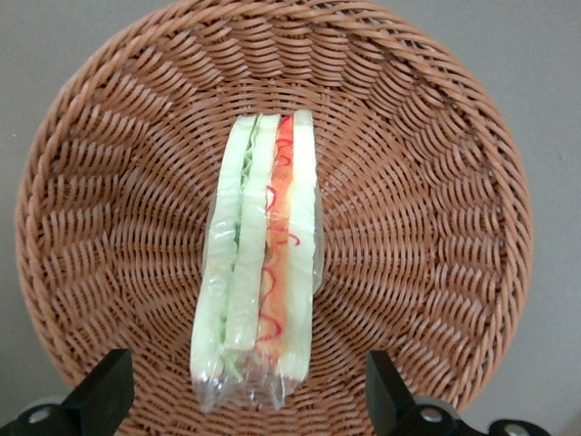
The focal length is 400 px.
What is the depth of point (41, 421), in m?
0.102
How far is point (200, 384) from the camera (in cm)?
15.2
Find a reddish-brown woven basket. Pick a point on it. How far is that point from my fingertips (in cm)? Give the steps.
Where the fingertips would meet: pixel (252, 356), depth ~ 16.3 cm
Reddish-brown woven basket: pixel (426, 201), depth ~ 25.8 cm
Forward = object depth - fingertip depth = 25.8 - 16.3 = 9.5 cm
Right of the fingertips ~ 10.6 cm
Down from the fingertips ~ -7.1 cm
Total distance = sqrt(forward**2 + right**2 + down**2) = sqrt(9.5**2 + 10.6**2 + (-7.1)**2) = 15.9 cm
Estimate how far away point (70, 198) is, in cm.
23.7
